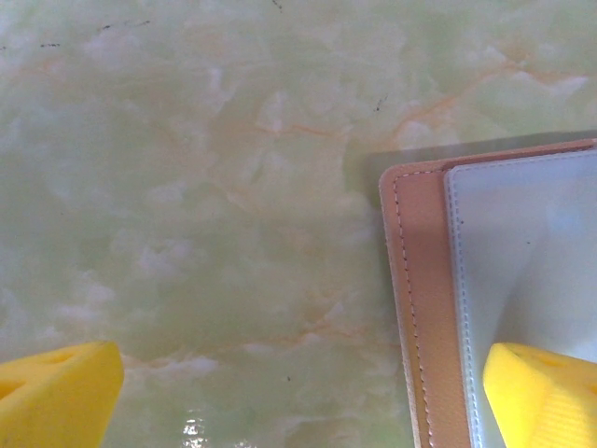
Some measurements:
Q: Depth of point [64, 273] from the viewer?
a) 10 cm
b) 7 cm
A: a)
Q: Quick sanity check: point [104, 245] more than 20 cm out from the camera?
a) Yes
b) No
A: b)
Q: From where this photo was taken, how far away is point [199, 315]?
a) 10 cm
b) 16 cm
A: a)
Q: Using depth, how far is point [104, 245] from point [218, 265]?
a) 3 cm
b) 6 cm
A: a)
Q: What's the z-distance of point [443, 25] from the camera?
a) 5 cm
b) 1 cm
c) 3 cm
d) 11 cm
A: d)
Q: Report the depth value at point [150, 413].
a) 18 cm
b) 6 cm
c) 10 cm
d) 33 cm
A: c)
Q: How far does point [382, 43] lie from the point of view of this shot?
a) 64 cm
b) 19 cm
c) 35 cm
d) 11 cm
A: d)
